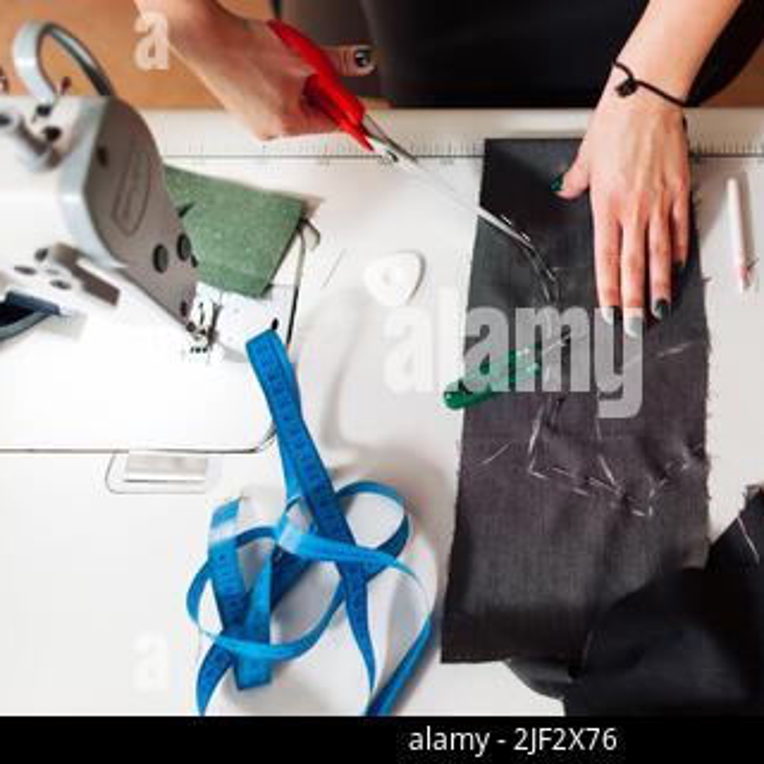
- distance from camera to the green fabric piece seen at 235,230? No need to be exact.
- About 93cm.
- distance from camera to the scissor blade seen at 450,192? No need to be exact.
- About 92cm.
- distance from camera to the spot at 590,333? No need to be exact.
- About 90cm.
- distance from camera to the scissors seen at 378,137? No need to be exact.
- About 89cm.
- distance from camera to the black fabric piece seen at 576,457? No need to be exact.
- About 86cm.
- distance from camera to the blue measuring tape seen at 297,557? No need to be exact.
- About 83cm.
